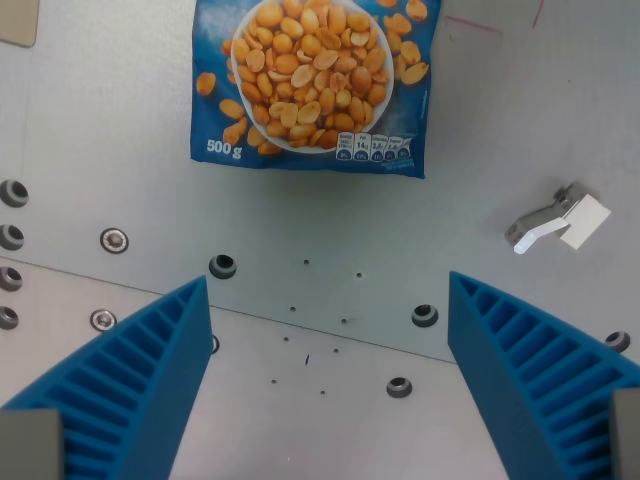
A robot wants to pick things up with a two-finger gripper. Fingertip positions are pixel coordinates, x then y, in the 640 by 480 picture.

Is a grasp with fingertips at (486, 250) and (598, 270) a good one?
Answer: No

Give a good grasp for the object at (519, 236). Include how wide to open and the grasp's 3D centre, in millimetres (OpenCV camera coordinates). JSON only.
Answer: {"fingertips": [[537, 194], [571, 254]], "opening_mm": 51, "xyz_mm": [150, -18, 393]}

